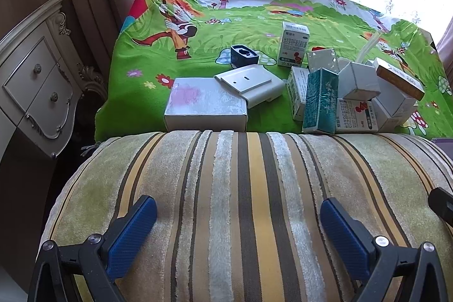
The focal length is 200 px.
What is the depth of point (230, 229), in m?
0.10
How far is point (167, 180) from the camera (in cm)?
12.3
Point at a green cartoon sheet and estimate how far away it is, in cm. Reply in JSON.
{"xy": [180, 28], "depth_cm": 37.2}
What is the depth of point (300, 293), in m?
0.07
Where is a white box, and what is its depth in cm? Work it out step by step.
Location: (199, 103)
Edges: (167, 104), (246, 104)
Size in the image = 246 - 167 = 79 px
Real size: about 8.7 cm
Distance from the camera = focal length * real size / size in the image = 200 * 8.7 / 79 = 22.0 cm
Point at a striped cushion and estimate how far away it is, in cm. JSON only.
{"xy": [237, 254], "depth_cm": 8.7}
